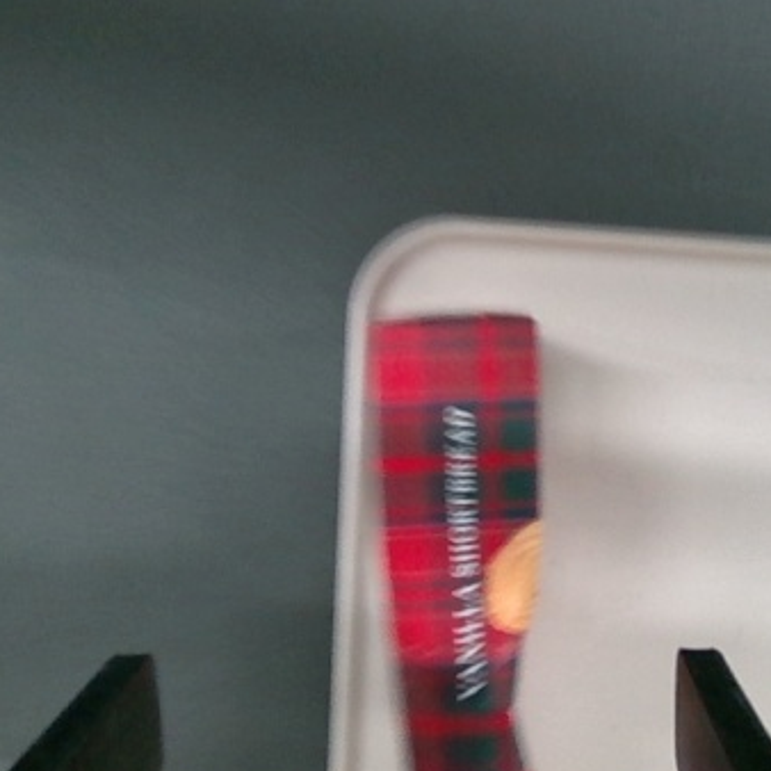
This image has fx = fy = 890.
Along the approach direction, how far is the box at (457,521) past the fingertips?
Something like 43 mm.
